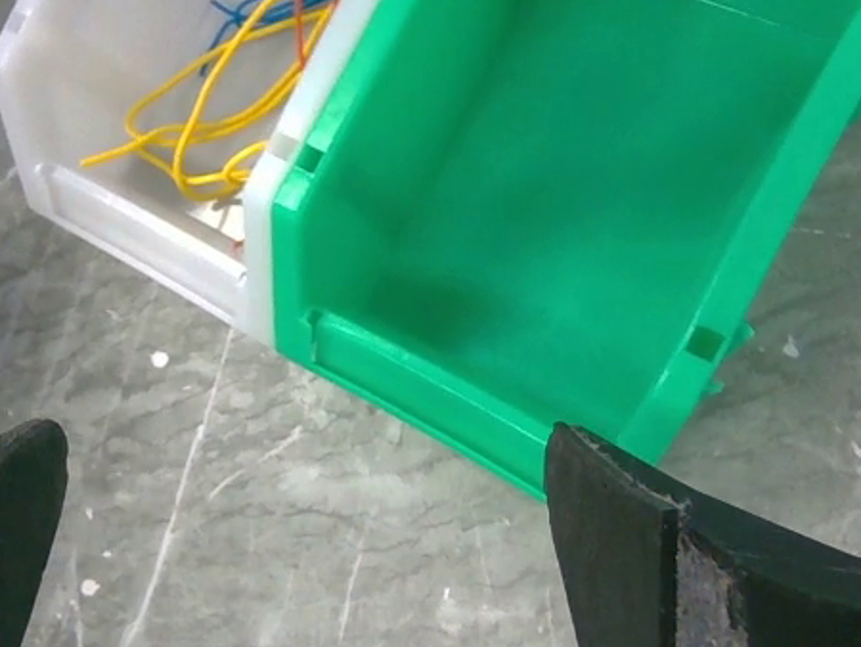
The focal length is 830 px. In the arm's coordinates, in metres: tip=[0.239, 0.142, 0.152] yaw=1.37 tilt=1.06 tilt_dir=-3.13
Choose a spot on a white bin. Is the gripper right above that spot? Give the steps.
White bin: pixel (113, 20)
Spot straight below the gripper: (468, 457)
Error right in the picture ≈ -0.114 m
Error up in the picture ≈ 0.155 m
Picture right, in the arm's axes = (cos(yaw), sin(yaw)) = (cos(1.37), sin(1.37)) = (0.199, 0.980)
Picture up, in the arm's axes = (-sin(yaw), cos(yaw)) = (-0.980, 0.199)
Move = error right * picture right + error up * picture up = -0.114 * (0.199, 0.980) + 0.155 * (-0.980, 0.199) = (-0.175, -0.081) m
New position = tip + move = (0.239, 0.142) + (-0.175, -0.081) = (0.064, 0.061) m
Length of the move = sqrt((-0.175)^2 + (-0.081)^2) = 0.193 m
Lined up (within 0.02 m)? 0.193 >= 0.02, so no
